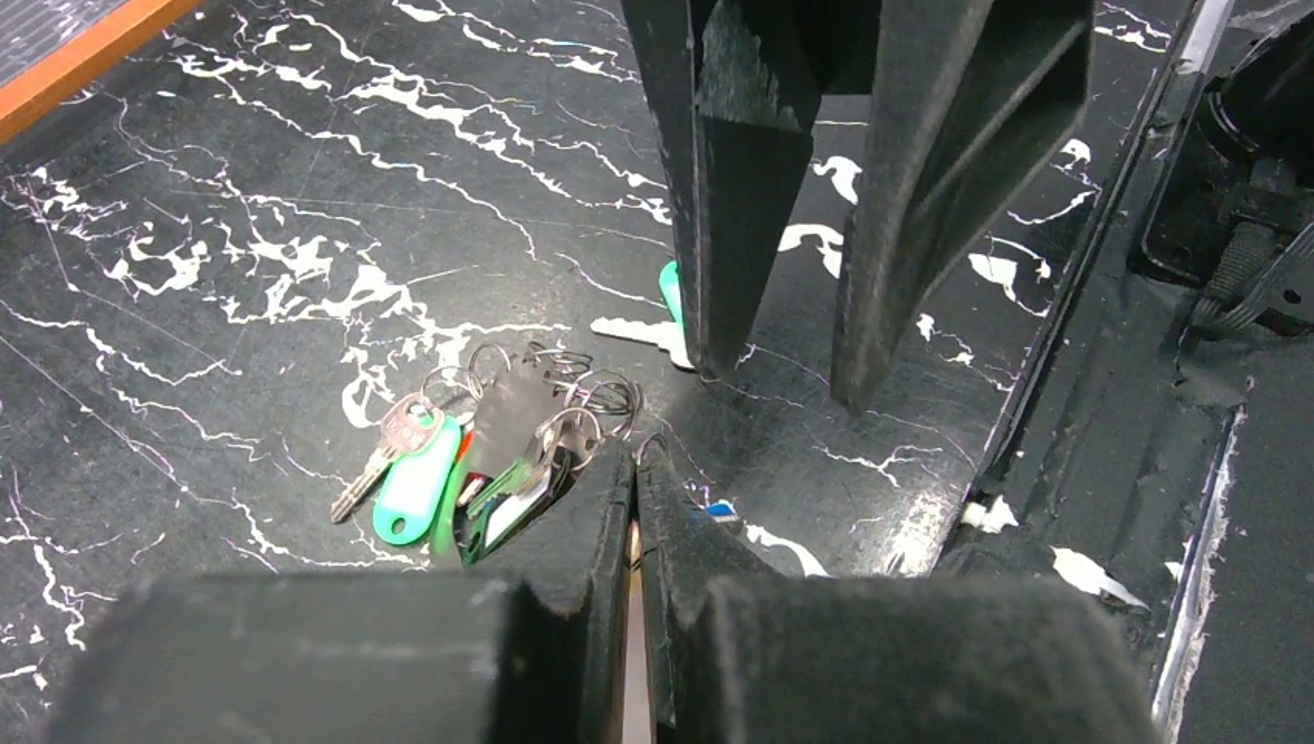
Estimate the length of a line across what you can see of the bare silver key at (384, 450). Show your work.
Physical span ≈ 4.4 cm
Endpoints: (340, 495), (430, 405)
Apparent span = √((430 - 340)² + (495 - 405)²) = 127 px
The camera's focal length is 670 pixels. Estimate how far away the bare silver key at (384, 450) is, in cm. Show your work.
Distance = focal length · physical span / apparent span = 670 · 4.4 / 127 = 23.2 cm
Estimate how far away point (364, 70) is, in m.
0.34
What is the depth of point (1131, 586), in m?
0.22
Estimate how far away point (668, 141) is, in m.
0.13
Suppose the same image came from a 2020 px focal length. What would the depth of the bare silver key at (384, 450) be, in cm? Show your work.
Distance = focal length · physical span / apparent span = 2020 · 4.4 / 127 = 70.0 cm
